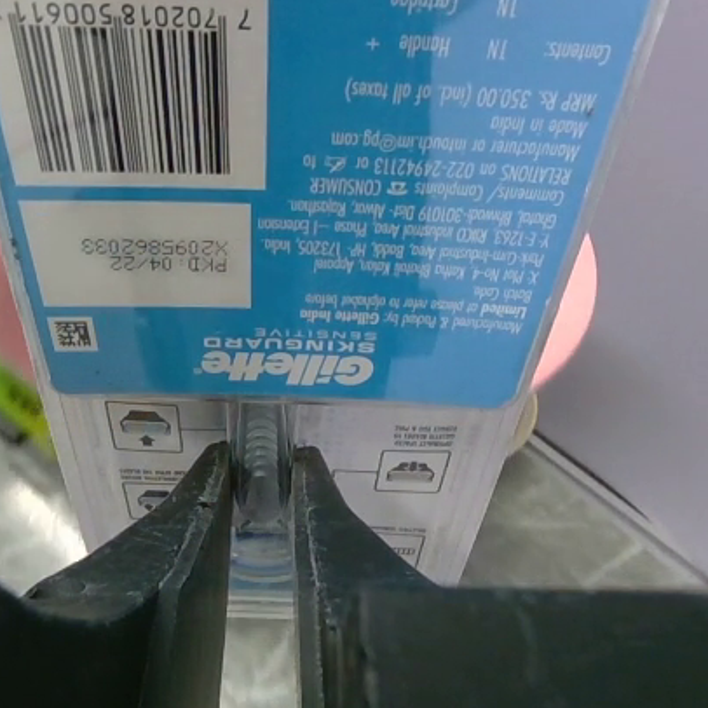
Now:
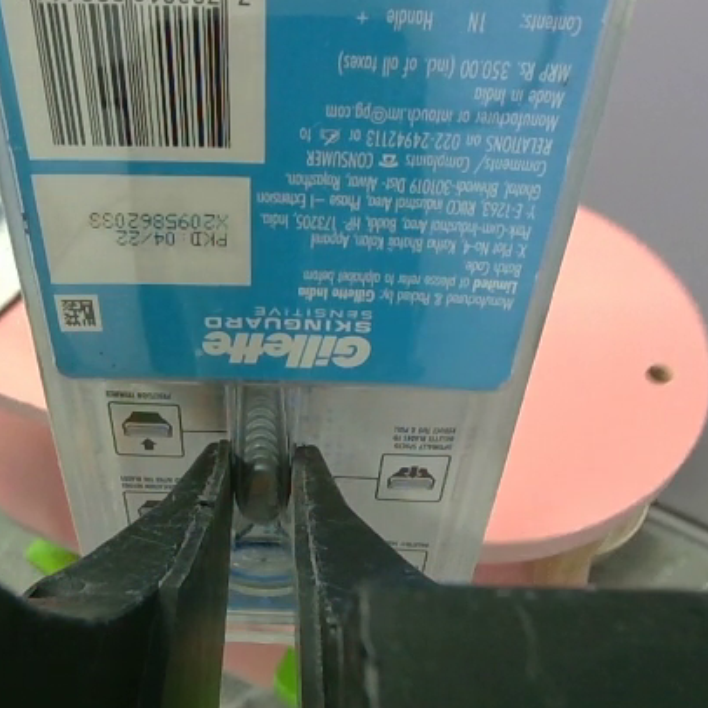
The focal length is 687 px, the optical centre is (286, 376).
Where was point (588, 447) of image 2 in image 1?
hidden
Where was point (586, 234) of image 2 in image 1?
hidden
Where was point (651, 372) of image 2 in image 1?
hidden
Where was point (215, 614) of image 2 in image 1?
on the gripper
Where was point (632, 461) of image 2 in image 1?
hidden
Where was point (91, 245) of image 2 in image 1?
moved
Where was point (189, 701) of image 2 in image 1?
on the gripper
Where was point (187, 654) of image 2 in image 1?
on the gripper
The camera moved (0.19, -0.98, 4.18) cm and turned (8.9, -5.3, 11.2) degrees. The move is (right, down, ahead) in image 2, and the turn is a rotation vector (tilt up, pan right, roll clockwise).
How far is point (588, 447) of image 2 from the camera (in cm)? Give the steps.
Same point in image 1: hidden, so can't triangulate
Depth by eye ~ 22.4 cm
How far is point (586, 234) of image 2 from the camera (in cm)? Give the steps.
Same point in image 1: hidden, so can't triangulate
Depth by eye ~ 28.4 cm
